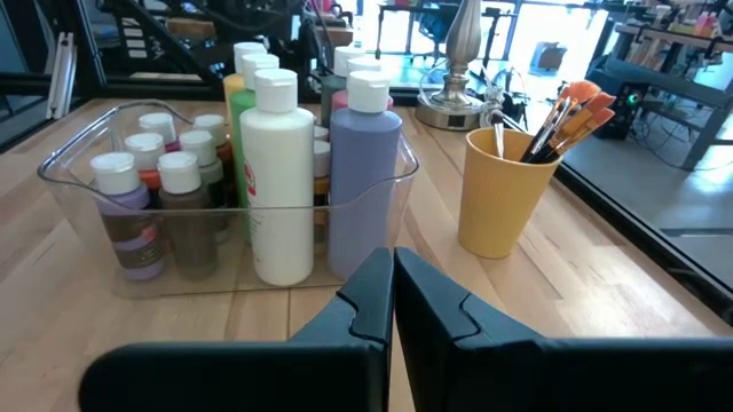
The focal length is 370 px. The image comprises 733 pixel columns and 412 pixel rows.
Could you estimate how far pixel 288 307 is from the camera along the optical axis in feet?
0.944

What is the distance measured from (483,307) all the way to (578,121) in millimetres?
258

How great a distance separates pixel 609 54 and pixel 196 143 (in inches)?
169.54

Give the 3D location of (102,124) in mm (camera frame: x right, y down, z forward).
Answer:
(-221, -65, 308)

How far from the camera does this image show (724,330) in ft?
0.975

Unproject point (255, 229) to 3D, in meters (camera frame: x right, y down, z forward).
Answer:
(-0.077, 0.019, 0.262)

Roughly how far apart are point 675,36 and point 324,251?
3.693m

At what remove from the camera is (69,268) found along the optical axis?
30.5 cm

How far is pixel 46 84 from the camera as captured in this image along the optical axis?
653 mm

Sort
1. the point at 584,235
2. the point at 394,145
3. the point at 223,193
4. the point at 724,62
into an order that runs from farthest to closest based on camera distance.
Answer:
the point at 724,62, the point at 584,235, the point at 223,193, the point at 394,145

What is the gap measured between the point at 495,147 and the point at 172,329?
1.008ft

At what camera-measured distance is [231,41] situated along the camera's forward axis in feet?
1.592

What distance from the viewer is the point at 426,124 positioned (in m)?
0.667

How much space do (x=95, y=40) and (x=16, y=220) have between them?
41.9cm

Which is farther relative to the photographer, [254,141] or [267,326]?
[267,326]

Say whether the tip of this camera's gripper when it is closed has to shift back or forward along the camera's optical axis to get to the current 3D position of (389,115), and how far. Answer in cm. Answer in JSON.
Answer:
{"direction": "forward", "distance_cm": 14.6}

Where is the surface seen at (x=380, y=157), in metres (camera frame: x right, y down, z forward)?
(0.010, -0.030, 0.250)

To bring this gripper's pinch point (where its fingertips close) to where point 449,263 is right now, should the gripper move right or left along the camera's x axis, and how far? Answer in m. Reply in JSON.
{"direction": "right", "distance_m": 0.068}

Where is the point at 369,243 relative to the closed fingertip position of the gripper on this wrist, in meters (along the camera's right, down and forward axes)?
(-0.007, 0.013, 0.175)

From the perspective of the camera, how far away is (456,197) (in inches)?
17.78

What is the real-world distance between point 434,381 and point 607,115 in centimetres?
26.7

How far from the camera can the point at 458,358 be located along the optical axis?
58 mm

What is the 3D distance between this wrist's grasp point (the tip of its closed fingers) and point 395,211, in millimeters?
170

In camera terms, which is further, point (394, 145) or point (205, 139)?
point (205, 139)

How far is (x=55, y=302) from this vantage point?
0.275m

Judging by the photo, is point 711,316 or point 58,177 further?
point 711,316

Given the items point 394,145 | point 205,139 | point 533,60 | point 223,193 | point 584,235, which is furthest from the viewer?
point 533,60
